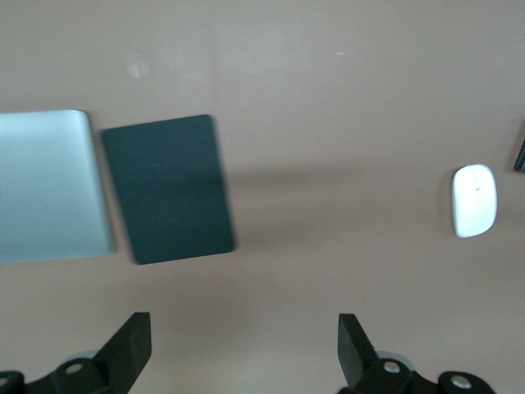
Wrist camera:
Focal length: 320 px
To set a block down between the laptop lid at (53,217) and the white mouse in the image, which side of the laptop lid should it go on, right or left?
right

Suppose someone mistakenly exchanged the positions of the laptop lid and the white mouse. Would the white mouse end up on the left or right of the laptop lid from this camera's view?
left

